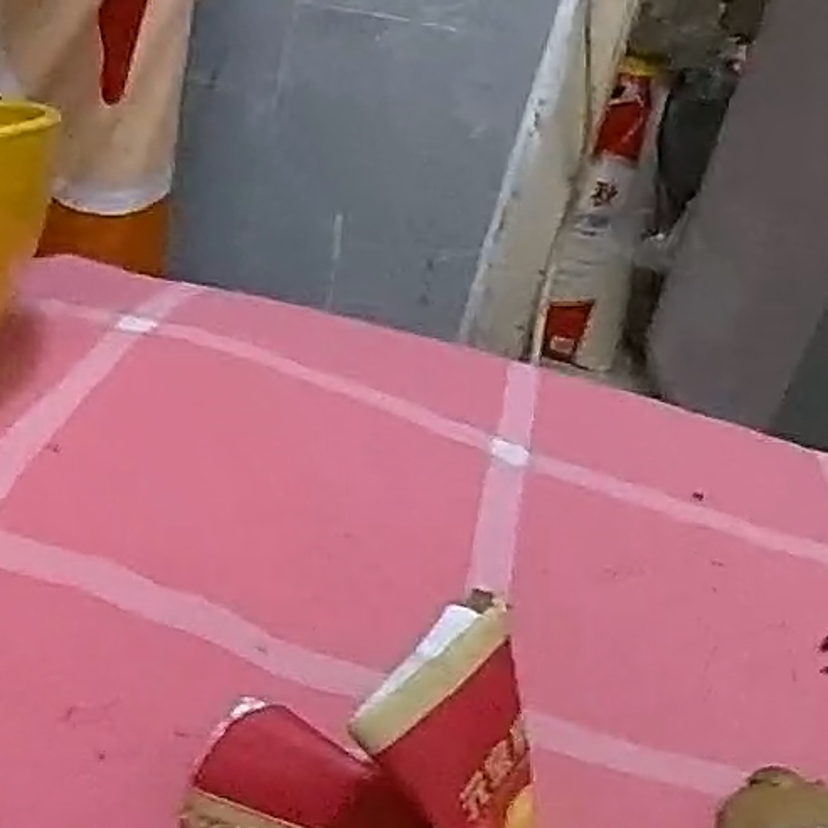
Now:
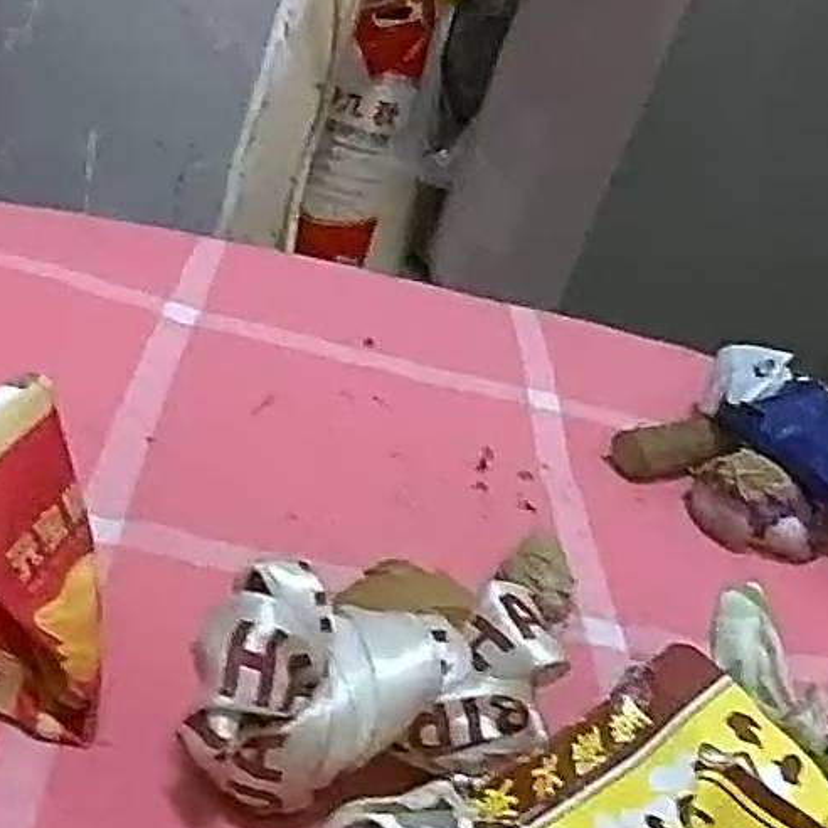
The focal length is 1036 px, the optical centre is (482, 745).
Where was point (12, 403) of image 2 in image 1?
[469, 629]
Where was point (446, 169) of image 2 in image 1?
[664, 253]
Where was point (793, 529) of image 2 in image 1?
out of view
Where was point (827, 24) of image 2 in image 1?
out of view
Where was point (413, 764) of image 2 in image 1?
out of view
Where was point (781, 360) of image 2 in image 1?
out of view
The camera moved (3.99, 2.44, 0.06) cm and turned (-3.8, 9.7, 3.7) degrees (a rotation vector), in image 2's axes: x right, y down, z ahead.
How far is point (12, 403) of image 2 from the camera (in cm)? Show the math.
Same point in image 1: (469, 629)
Lens distortion: too large to triangulate
Depth ≈ 12.5 cm
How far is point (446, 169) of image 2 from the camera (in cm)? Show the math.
Same point in image 1: (664, 253)
Lens distortion: too large to triangulate
Depth ≈ 141.6 cm
